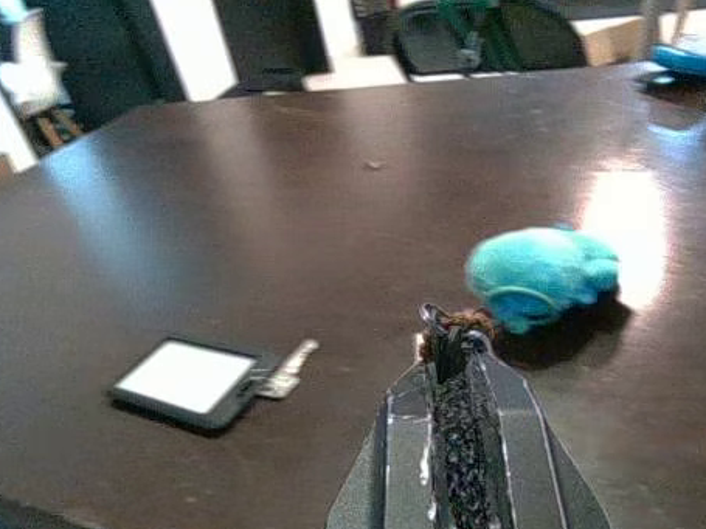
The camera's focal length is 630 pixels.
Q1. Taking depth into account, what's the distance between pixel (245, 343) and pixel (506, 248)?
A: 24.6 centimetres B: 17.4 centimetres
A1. B

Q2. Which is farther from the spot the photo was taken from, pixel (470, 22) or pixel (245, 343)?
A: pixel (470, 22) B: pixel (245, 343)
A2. A

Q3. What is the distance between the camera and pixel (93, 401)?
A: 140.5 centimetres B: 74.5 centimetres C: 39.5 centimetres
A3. C

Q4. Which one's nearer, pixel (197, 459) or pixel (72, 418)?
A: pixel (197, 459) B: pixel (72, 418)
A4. A

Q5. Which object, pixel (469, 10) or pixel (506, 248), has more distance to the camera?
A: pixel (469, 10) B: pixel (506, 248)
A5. A

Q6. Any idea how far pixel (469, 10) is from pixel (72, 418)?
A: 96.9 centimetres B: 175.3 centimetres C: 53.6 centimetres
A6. A

